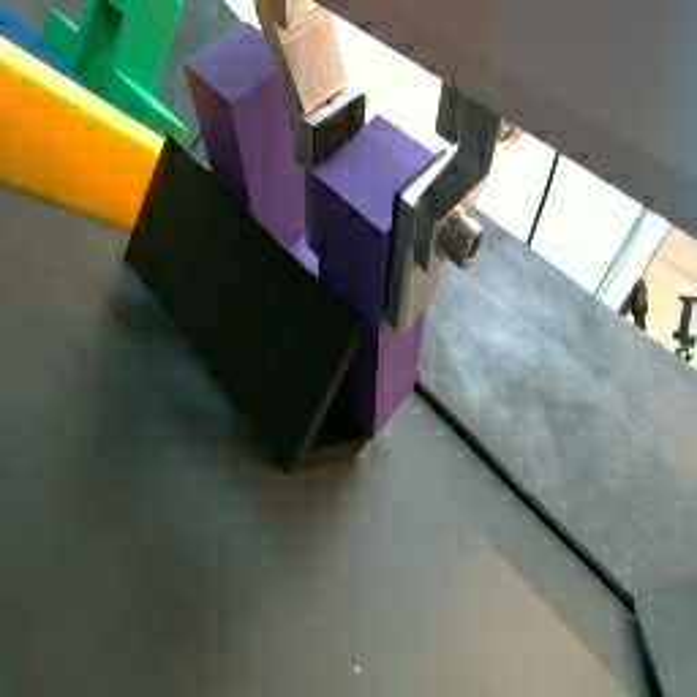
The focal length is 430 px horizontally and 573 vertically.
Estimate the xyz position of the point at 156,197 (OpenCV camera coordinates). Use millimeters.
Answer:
(-83, -52, 191)

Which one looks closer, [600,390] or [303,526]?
[303,526]

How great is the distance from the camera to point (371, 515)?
0.17 m

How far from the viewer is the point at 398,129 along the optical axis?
0.14 m

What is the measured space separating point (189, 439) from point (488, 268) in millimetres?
377

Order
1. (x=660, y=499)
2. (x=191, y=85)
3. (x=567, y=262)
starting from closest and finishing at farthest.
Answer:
(x=191, y=85), (x=660, y=499), (x=567, y=262)

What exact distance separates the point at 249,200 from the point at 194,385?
0.06 m

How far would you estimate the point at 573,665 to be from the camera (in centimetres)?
18.0

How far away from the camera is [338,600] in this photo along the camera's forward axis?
0.394 ft

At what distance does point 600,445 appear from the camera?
347mm

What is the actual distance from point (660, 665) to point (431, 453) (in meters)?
0.14

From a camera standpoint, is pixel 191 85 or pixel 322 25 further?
pixel 191 85

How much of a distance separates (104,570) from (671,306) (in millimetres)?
3487

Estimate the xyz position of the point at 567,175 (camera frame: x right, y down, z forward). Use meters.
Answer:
(0.273, -0.159, 0.509)

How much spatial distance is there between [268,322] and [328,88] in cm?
6.4

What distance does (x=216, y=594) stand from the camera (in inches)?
3.79

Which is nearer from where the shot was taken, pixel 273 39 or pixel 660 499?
pixel 273 39

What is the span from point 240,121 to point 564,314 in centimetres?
36.7

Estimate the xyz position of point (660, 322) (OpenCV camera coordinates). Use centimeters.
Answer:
(208.2, -14.1, 274.6)

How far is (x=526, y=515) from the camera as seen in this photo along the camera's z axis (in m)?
0.31

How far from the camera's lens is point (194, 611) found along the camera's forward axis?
90mm

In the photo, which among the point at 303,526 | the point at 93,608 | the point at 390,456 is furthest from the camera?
the point at 390,456

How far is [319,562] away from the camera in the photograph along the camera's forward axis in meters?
0.13
